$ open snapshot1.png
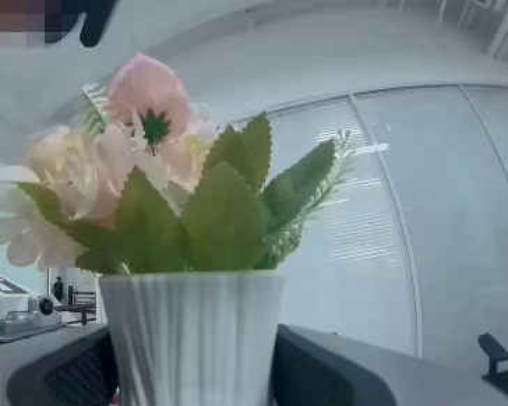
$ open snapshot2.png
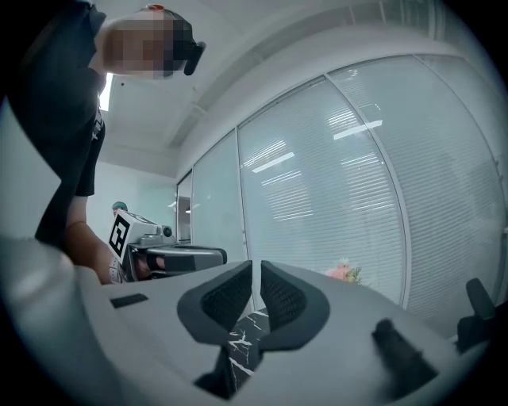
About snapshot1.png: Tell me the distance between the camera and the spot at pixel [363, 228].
1.25 m
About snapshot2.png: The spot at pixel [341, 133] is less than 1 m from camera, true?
Yes
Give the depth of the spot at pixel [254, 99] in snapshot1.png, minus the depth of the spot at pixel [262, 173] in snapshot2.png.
0.62 m
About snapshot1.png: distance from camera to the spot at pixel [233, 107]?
1.62 m
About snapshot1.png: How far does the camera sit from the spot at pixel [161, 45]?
1.77 m
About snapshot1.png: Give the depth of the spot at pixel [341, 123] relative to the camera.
1.48 m
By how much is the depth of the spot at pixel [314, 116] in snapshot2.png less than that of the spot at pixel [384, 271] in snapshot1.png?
0.39 m
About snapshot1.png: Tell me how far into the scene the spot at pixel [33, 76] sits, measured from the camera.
1.41 m
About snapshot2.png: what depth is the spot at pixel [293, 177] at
0.83 m
